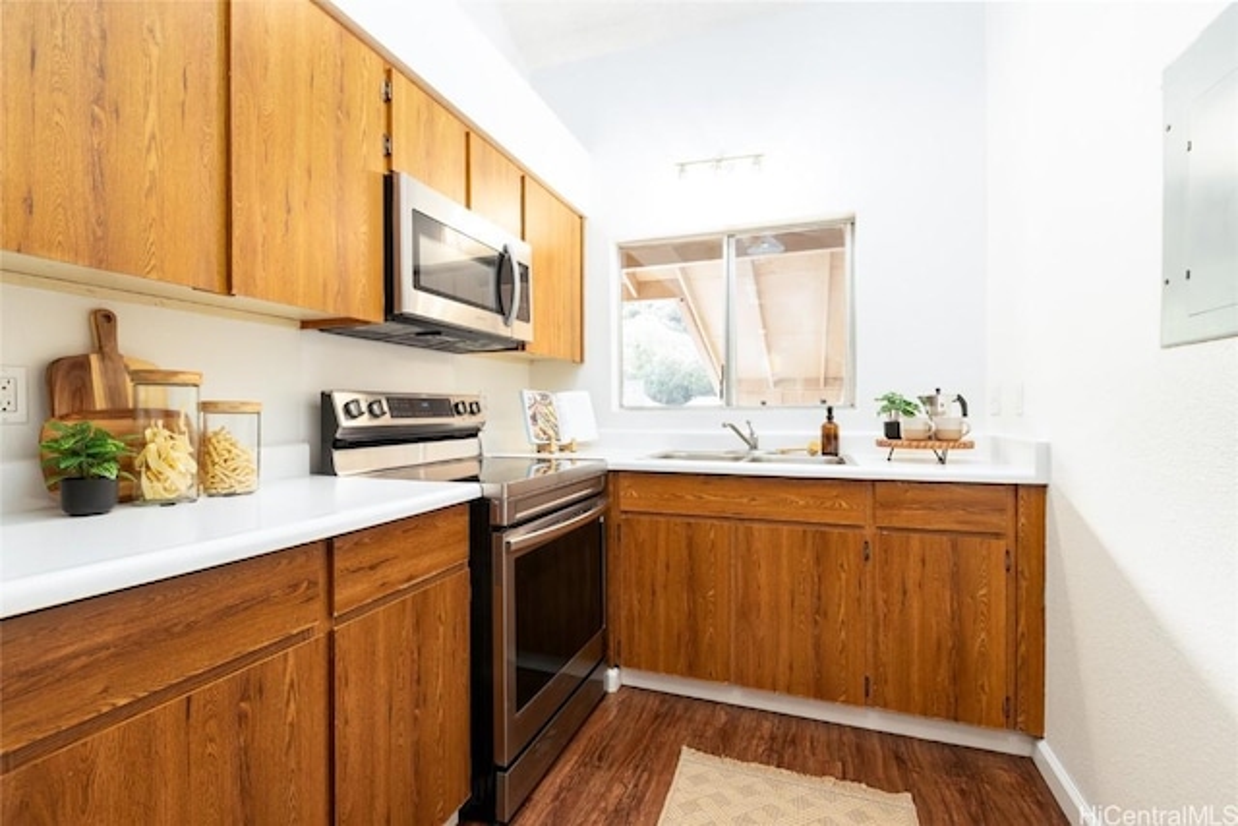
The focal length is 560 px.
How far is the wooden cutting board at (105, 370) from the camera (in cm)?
121.2
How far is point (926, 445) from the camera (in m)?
2.140
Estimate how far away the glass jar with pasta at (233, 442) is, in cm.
137.9
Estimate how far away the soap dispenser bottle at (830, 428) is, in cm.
245.5
